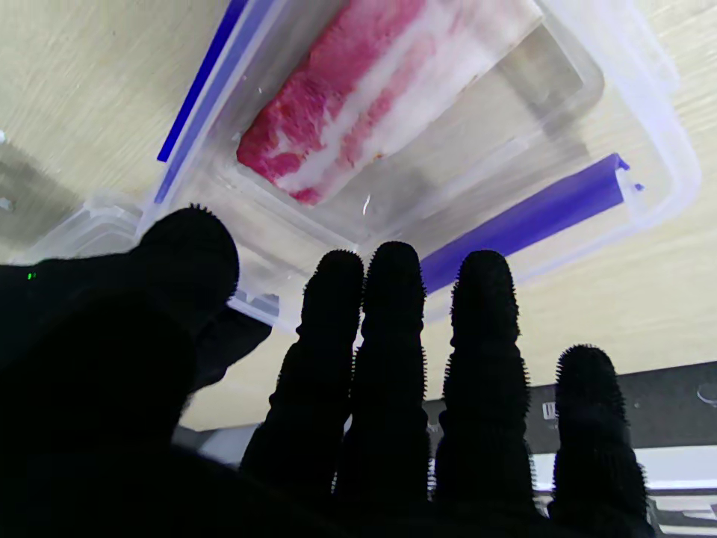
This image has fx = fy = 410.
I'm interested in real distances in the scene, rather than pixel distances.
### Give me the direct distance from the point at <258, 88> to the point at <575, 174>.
about 0.160m

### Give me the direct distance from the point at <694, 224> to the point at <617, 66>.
about 0.119m

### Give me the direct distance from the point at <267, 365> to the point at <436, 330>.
about 0.209m

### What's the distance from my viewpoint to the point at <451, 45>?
about 0.157m

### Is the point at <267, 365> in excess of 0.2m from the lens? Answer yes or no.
yes

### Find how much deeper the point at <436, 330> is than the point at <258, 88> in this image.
about 0.155m

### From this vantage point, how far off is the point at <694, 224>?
about 0.229m

